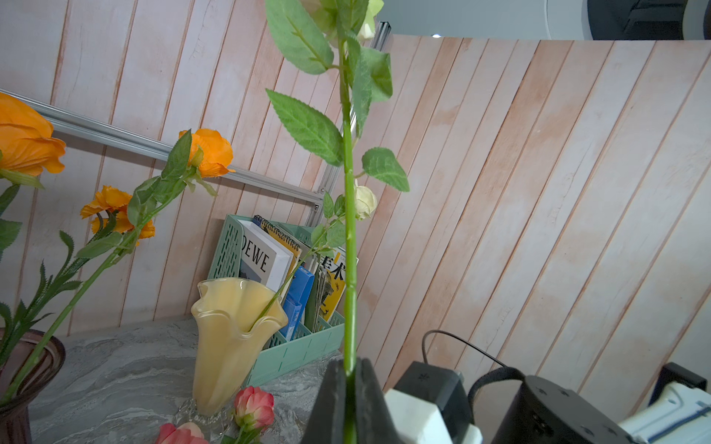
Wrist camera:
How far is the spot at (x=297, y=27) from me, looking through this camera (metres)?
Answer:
0.104
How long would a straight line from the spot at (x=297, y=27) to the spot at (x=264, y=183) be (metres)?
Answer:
0.616
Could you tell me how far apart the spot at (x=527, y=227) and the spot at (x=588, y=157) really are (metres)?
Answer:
0.175
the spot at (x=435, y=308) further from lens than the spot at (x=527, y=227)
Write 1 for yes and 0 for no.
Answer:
1
